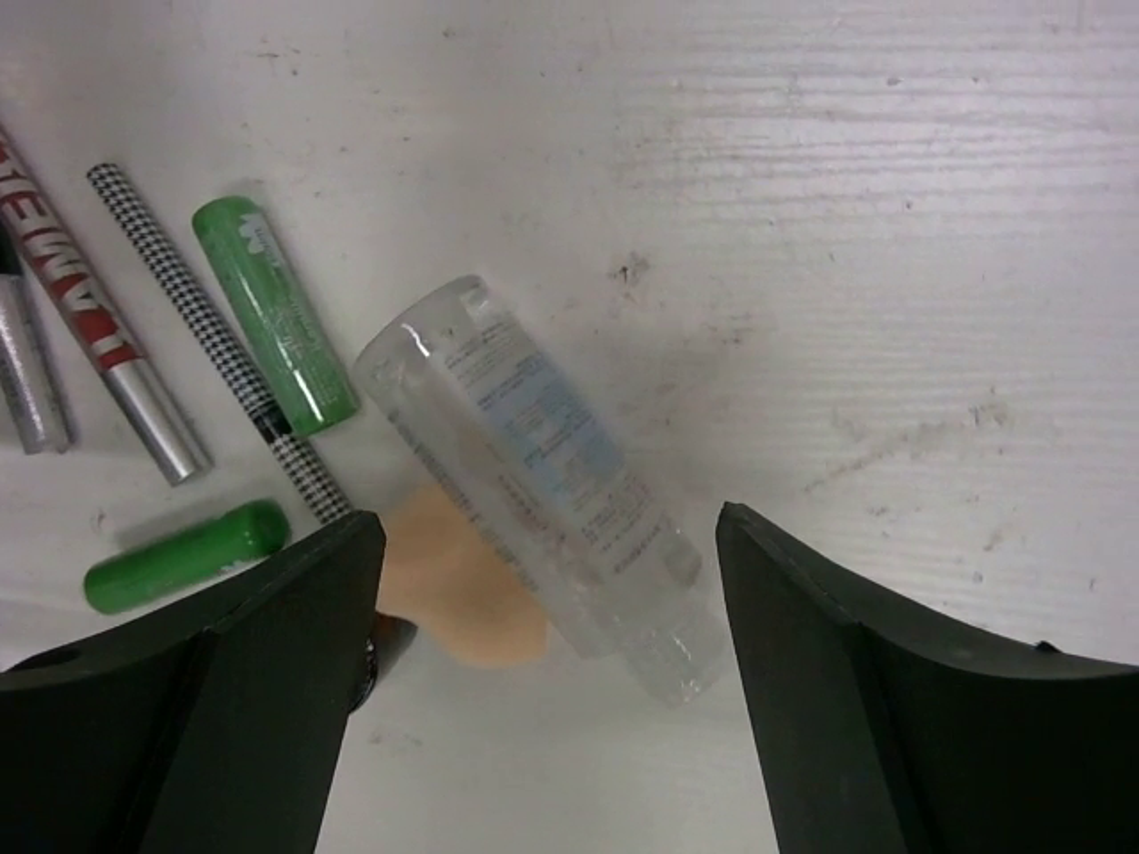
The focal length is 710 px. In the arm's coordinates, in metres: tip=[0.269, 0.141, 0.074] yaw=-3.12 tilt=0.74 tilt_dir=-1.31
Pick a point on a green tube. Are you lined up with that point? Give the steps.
Green tube: at (251, 532)
Where the gripper would land if lowered straight down: (592, 472)
Gap right in the image ~ -0.101 m
Gap up in the image ~ -0.019 m
Image right, in the arm's axes = (cos(yaw), sin(yaw)) = (cos(-3.12), sin(-3.12)) = (-1.000, -0.022)
Image up, in the arm's axes = (-sin(yaw), cos(yaw)) = (0.022, -1.000)
Move = gap right * image right + gap up * image up = -0.101 * (-1.000, -0.022) + (-0.019) * (0.022, -1.000) = (0.101, 0.021) m
Target = tip + move = (0.269, 0.141) + (0.101, 0.021) = (0.370, 0.162) m
Length of the move = sqrt(0.101**2 + 0.021**2) = 0.103 m
Lined up (within 0.02 m)? 0.103 >= 0.02, so no
